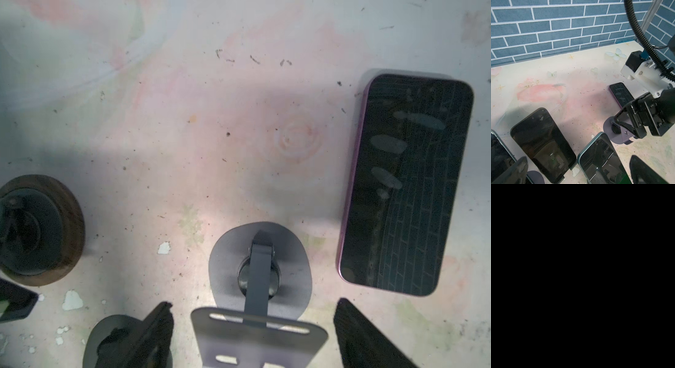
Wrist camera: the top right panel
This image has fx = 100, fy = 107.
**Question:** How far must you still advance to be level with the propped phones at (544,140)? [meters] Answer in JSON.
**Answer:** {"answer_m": 0.088}

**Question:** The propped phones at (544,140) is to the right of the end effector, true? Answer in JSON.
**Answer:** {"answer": false}

